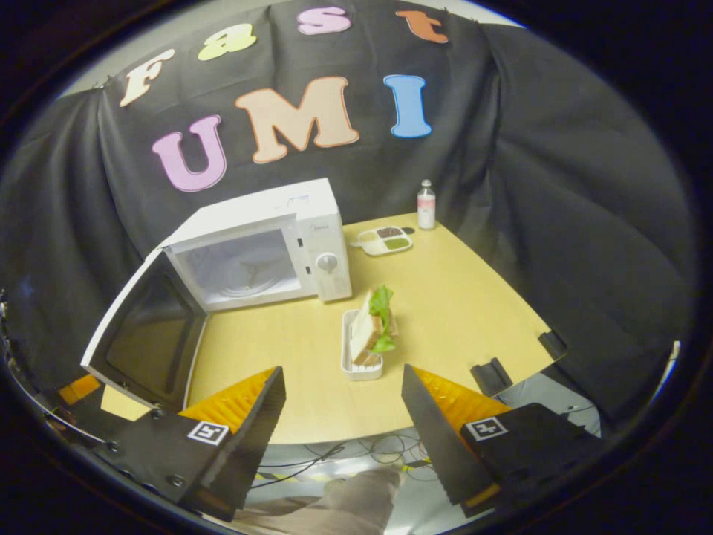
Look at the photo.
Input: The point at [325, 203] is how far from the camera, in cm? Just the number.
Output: 46.8
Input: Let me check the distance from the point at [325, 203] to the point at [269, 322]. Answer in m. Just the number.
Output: 0.335
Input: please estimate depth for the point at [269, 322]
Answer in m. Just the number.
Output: 0.525
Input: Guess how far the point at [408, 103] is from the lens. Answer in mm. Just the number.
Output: 620
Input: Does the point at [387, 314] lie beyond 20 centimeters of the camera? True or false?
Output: true
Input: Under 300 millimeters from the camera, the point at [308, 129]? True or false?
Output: false
